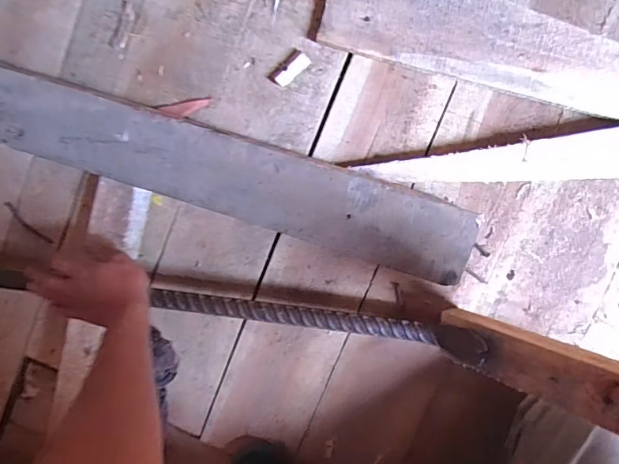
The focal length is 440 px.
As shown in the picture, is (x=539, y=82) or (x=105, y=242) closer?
(x=539, y=82)

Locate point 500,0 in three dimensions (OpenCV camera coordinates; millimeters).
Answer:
(224, -271, 507)

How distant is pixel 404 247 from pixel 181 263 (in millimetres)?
296

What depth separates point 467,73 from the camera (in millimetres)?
515

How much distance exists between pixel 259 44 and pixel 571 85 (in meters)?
0.379

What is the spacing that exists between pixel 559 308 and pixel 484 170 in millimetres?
193

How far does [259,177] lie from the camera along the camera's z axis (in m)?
0.512

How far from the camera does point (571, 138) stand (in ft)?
1.613

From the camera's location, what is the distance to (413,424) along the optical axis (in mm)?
572

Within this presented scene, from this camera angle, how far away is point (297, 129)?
0.567 meters

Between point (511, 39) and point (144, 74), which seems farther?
point (144, 74)

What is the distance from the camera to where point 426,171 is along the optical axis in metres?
0.530

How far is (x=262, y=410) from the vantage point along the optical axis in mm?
595

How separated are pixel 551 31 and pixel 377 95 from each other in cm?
21.2

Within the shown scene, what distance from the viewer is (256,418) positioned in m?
0.597

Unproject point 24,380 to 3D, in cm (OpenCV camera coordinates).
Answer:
(-40.3, 21.1, 64.7)

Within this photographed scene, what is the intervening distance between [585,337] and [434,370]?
18.6cm

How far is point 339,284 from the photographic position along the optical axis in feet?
1.874

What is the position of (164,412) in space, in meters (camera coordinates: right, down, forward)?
(-0.196, 0.245, 0.609)

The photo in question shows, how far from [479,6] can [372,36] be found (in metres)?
0.129

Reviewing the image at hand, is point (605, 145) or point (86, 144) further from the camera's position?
point (86, 144)
